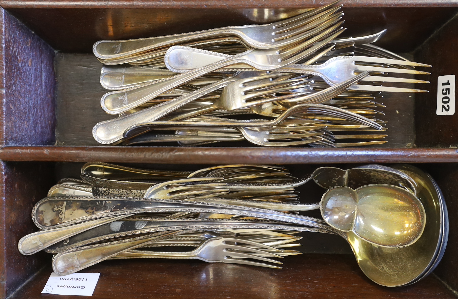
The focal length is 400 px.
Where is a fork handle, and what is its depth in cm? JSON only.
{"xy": [158, 41], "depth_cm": 30.8}
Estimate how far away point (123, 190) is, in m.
0.325
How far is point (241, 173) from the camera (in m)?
0.330
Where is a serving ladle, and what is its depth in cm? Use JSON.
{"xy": [406, 256], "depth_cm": 31.0}
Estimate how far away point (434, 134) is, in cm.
32.2
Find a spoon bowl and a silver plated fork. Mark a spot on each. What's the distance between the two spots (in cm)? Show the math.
Spoon bowl: at (375, 213), depth ≈ 31.0 cm
Silver plated fork: at (324, 69), depth ≈ 30.0 cm
Difference across the image ≈ 11.8 cm
Depth difference = 31.0 - 30.0 = 1.0 cm
Straight-line distance = √(difference across the image² + depth difference²) = √(11.8² + 1.0²) = 11.8 cm
